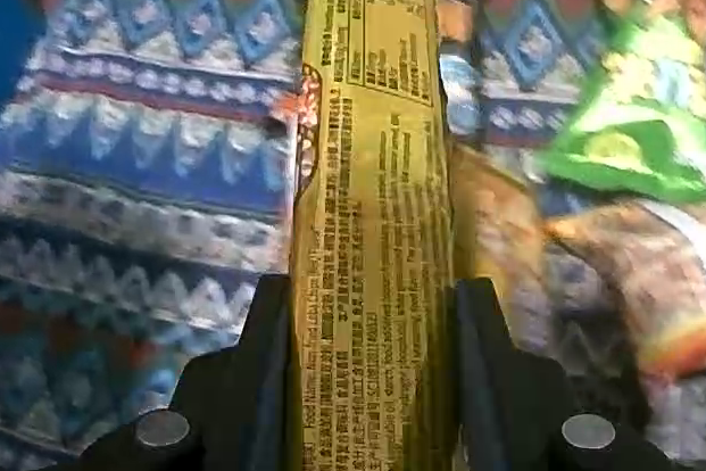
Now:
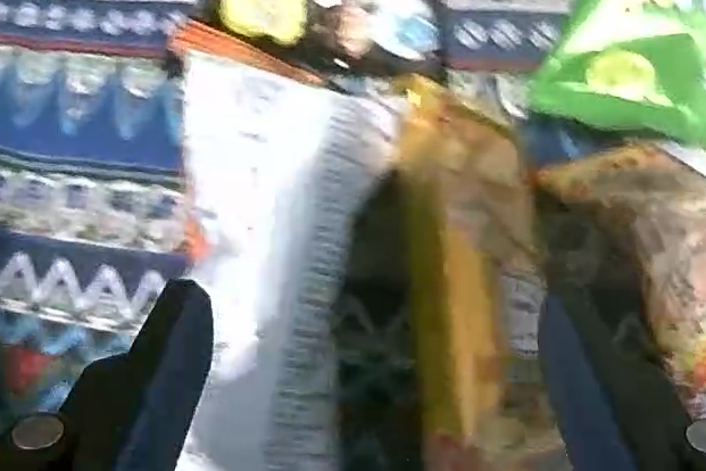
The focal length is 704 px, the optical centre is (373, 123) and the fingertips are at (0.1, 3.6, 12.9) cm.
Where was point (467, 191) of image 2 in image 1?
[494, 229]
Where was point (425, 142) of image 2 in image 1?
[465, 194]
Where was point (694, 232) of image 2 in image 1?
[657, 261]
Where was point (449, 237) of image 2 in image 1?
[479, 262]
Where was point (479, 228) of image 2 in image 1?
[501, 255]
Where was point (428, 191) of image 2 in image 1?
[465, 230]
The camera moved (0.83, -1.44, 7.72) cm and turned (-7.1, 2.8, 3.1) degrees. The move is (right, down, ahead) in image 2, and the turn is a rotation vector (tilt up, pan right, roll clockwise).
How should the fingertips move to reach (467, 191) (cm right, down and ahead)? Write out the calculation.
Same point in image 1: (494, 229)
Lens distortion: small
With the camera's turn undone = (494, 229) rotated by (7.1, -2.8, -3.1) degrees = (461, 135)
Shift in y = 135 - 191 = -56 px
Pixels from centre = 135 - 123 = 12 px
Depth = (focal length × move down - pixels from centre × move ahead) / shift = (704 × (-1.44) - 12 × 7.72) / (-56) = (-1013.76 - 92.64) / (-56) = -1106.4 / (-56) = 19.8 cm
Right of the camera = (x - centre x) × depth / focal length = (467 - 373) × 19.8 / 704 = 2.6 cm
Down from the camera = (y - centre y) × depth / focal length = (191 - 123) × 19.8 / 704 = 1.9 cm
Offset = (right, down, depth) - fingertips = (2.6, 1.9, 19.8) - (0.1, 3.6, 12.9) = (2.5, -1.7, 6.9) cm
Is that point where the fingertips would close? no
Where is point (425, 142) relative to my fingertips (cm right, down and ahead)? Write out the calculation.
Same point in image 1: (465, 194)
Lens distortion: small
With the camera's turn undone = (465, 194) rotated by (7.1, -2.8, -3.1) degrees = (431, 102)
Shift in y = 102 - 142 = -40 px
Pixels from centre = 102 - 123 = -21 px
Depth = (focal length × move down - pixels from centre × move ahead) / shift = (704 × (-1.44) - (-21) × 7.72) / (-40) = (-1013.76 - (-162.12)) / (-40) = -851.64 / (-40) = 21.3 cm
Right of the camera = (x - centre x) × depth / focal length = (425 - 373) × 21.3 / 704 = 1.6 cm
Down from the camera = (y - centre y) × depth / focal length = (142 - 123) × 21.3 / 704 = 0.6 cm
Offset = (right, down, depth) - fingertips = (1.6, 0.6, 21.3) - (0.1, 3.6, 12.9) = (1.5, -3.0, 8.4) cm
Is that point where the fingertips would close? no
